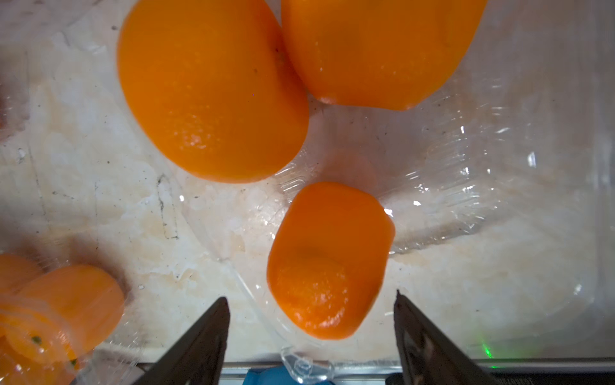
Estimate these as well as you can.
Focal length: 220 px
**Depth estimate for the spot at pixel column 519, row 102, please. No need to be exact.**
Somewhere near 121mm.

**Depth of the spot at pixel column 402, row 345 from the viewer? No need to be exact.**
91mm, roughly.

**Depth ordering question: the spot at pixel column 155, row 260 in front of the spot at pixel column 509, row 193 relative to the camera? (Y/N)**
N

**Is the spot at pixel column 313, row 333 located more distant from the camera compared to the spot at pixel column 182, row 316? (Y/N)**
N

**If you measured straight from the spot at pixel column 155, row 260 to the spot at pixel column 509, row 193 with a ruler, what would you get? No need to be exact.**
That's roughly 285mm.

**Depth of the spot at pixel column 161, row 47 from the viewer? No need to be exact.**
Looks like 67mm.

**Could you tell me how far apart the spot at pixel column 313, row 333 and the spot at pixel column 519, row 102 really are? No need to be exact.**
160mm or so.

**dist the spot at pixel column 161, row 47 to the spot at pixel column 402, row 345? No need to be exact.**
approx 136mm

